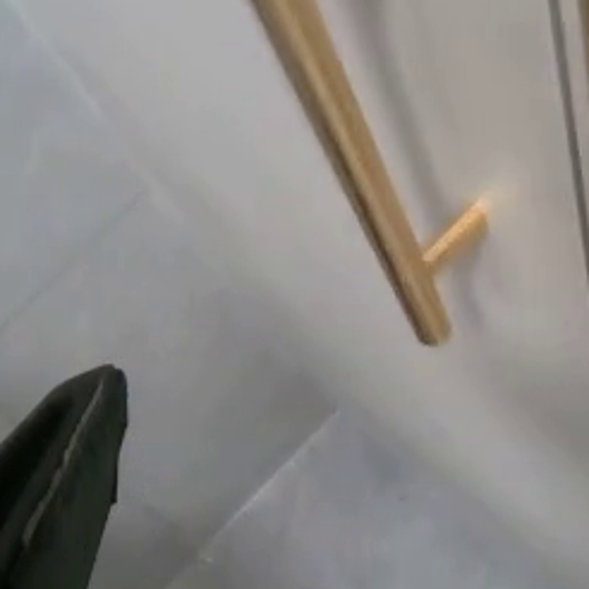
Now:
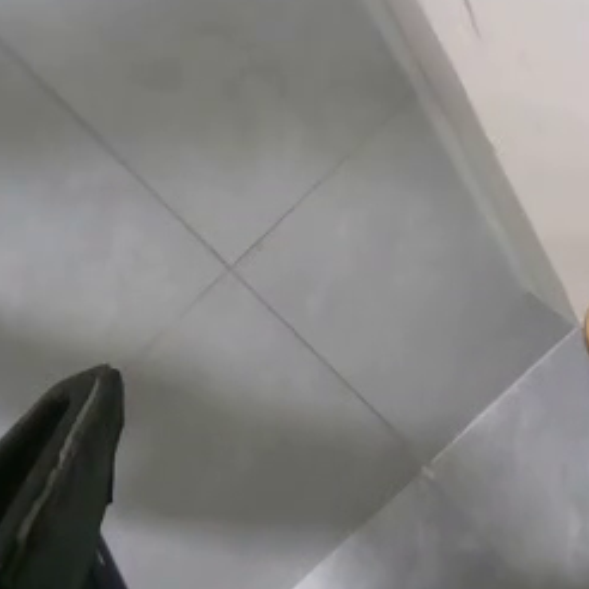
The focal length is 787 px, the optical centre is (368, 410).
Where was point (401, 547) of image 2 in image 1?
out of view
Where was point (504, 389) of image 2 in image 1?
[279, 466]
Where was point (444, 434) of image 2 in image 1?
[218, 517]
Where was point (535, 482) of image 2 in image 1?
[312, 562]
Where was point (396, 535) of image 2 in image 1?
out of view
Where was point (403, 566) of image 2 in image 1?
out of view
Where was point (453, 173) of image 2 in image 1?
[200, 267]
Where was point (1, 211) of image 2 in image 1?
out of view
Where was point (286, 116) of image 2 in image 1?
out of view
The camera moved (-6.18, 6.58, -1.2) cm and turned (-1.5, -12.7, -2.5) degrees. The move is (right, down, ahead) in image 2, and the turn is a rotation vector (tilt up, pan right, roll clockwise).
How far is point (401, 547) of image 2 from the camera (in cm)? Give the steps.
In image 1: out of view, so can't triangulate
Depth ≈ 93.4 cm
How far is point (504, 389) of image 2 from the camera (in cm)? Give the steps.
In image 1: (279, 466)
Lens distortion: small
Corrected for the turn = (279, 466) rotated by (1.5, 12.7, 2.5) degrees = (452, 445)
Shift in y = 445 - 389 = 56 px
Pixels from centre = 445 - 410 = 35 px
Depth = (focal length × move down - pixels from centre × move ahead) / shift = (787 × 6.58 - 35 × (-1.2)) / 56 = (5178.46 - (-42)) / 56 = 5220.46 / 56 = 93.2 cm
